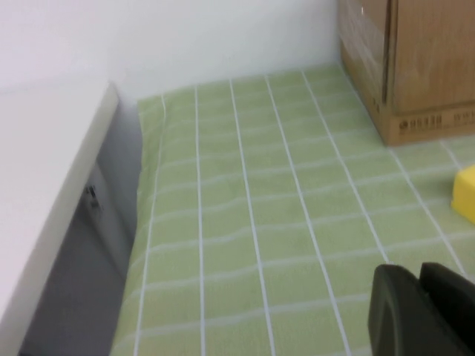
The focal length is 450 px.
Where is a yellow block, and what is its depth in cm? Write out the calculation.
Position in the image: (464, 185)
Edge pixels: (463, 170), (463, 216)
Span in pixels = 216 − 170 = 46 px
Real span ≈ 3.7 cm
Distance from the camera = focal length × real span / span in pixels = 450 × 3.7 / 46 = 36.2 cm
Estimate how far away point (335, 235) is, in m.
0.366
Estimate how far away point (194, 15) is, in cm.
57.4
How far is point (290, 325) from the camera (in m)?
0.309
